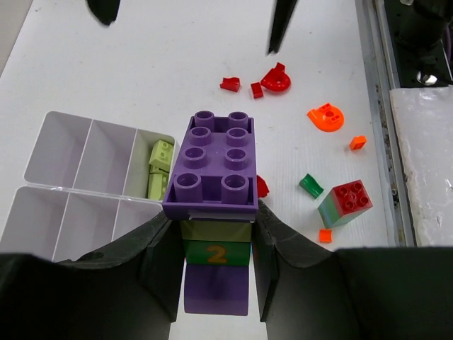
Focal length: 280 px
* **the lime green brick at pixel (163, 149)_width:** 2.8 centimetres
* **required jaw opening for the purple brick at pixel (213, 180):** 3.0 centimetres
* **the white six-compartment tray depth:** 32.9 centimetres
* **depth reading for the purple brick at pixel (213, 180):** 10.0 centimetres
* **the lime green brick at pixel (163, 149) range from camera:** 37.6 centimetres
